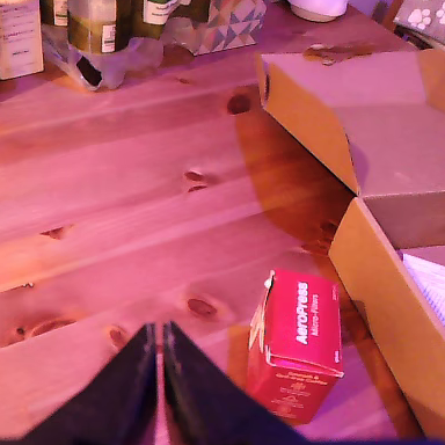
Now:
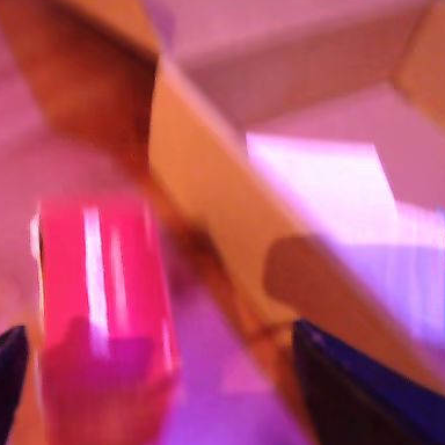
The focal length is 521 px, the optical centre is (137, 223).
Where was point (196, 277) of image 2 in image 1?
[348, 338]
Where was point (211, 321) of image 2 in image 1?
[353, 368]
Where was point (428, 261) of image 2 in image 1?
out of view
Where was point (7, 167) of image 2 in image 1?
[234, 237]
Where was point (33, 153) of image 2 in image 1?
[251, 232]
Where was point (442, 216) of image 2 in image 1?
out of view
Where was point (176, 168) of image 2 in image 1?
[349, 265]
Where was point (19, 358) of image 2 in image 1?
on the gripper
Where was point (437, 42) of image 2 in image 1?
out of view
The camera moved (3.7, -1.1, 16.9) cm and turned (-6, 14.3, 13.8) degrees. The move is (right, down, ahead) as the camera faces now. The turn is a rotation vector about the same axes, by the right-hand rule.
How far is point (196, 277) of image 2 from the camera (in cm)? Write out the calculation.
In image 1: (348, 338)
Lens distortion: small
Corrected for the turn = (348, 338) rotated by (6, -14.3, -13.8) degrees = (220, 242)
Parallax in y = 242 − 277 = -35 px
Pixels from centre = 242 − 223 = 19 px
Depth = (focal length × move down − pixels from centre × move ahead) ÷ parallax = (521 × (-1.1) − 19 × 16.9) ÷ (-35) = (-573.1 − 321.1) ÷ (-35) = -894.2 ÷ (-35) = 25.5 cm
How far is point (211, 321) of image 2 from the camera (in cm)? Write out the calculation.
In image 1: (353, 368)
Lens distortion: small
Corrected for the turn = (353, 368) rotated by (6, -14.3, -13.8) degrees = (230, 267)
Parallax in y = 267 − 321 = -54 px
Pixels from centre = 267 − 223 = 44 px
Depth = (focal length × move down − pixels from centre × move ahead) ÷ parallax = (521 × (-1.1) − 44 × 16.9) ÷ (-54) = (-573.1 − 743.6) ÷ (-54) = -1316.7 ÷ (-54) = 24.4 cm
